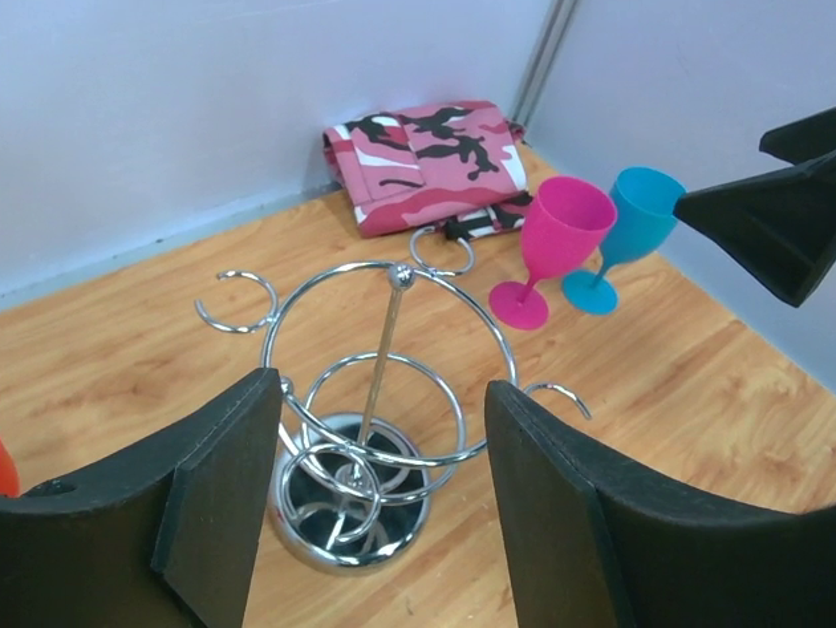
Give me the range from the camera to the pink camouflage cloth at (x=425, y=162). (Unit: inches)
28.7 in

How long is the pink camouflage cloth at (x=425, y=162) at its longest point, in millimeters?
242 mm

